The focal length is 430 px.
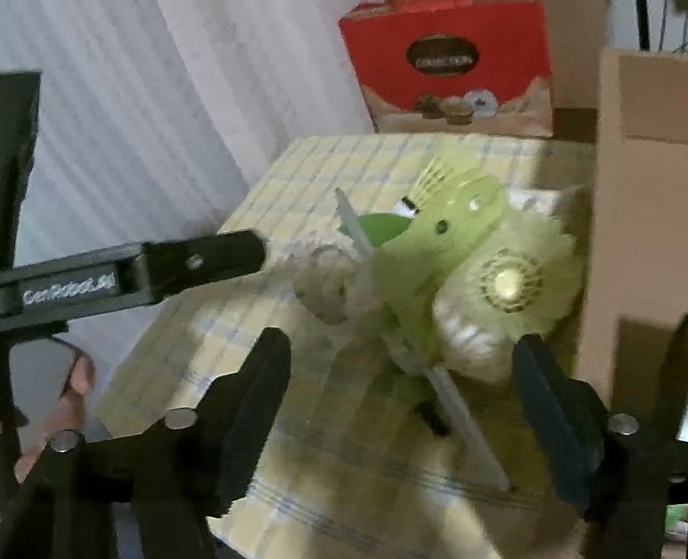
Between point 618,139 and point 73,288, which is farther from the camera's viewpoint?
point 618,139

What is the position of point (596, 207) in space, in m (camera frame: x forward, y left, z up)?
(0.174, -0.119, 0.032)

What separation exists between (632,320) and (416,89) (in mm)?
554

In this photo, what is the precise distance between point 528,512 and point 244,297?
276 mm

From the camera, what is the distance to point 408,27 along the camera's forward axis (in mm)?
559

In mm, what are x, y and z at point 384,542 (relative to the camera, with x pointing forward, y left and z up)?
(202, -17, -145)

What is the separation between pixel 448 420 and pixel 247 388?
0.567 feet

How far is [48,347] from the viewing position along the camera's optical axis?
146 millimetres

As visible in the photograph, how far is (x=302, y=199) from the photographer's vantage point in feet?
1.391

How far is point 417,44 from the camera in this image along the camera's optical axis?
0.576 meters

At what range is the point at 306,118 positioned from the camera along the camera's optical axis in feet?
1.845

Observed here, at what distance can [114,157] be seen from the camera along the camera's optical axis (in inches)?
18.12

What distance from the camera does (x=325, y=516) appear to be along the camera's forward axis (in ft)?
0.729

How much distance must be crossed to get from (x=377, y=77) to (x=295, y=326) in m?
0.511

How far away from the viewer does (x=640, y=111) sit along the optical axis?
0.914 ft

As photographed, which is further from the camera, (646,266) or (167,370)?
(167,370)

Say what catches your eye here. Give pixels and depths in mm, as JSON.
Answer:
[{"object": "round green fan", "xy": [509, 285], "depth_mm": 202}]

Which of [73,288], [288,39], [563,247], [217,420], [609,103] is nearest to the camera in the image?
[217,420]
